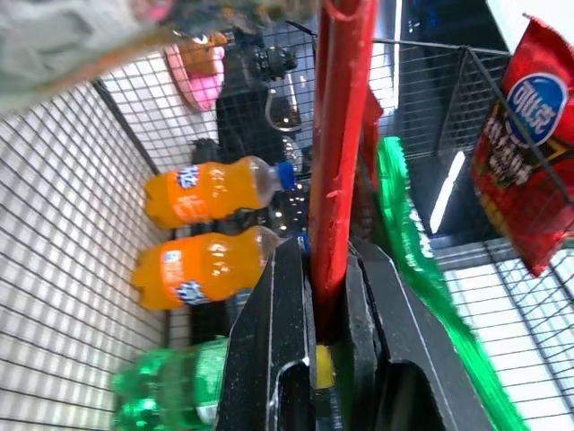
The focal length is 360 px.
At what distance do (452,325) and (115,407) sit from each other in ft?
0.820

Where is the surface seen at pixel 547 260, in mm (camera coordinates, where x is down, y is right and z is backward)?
(41, 230, -306)

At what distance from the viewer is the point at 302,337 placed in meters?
0.061

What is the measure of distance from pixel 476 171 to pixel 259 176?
0.220 m

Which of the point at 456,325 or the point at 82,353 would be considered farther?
the point at 82,353

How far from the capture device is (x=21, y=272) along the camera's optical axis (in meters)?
0.202

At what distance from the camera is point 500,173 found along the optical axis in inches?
12.25

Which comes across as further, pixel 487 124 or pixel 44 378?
pixel 487 124

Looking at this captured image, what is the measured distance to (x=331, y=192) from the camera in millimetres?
62

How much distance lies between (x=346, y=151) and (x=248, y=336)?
1.46 inches

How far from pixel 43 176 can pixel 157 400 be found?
17.3 cm

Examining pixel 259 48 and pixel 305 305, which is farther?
pixel 259 48

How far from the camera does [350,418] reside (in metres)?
0.063

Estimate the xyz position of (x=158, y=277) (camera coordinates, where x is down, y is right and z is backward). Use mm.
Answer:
(55, -110, -310)

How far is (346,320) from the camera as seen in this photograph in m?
0.068

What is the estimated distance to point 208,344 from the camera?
0.269 metres

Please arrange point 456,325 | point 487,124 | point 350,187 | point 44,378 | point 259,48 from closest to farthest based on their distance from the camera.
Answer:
1. point 350,187
2. point 456,325
3. point 44,378
4. point 487,124
5. point 259,48

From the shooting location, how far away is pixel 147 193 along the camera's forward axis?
361 mm

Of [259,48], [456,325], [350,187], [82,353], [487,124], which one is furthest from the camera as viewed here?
[259,48]

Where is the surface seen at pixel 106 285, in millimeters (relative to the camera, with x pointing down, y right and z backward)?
(58, -141, -280)

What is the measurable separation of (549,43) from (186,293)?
1.128 feet

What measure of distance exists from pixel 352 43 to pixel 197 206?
318mm

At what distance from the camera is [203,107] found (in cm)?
62.1
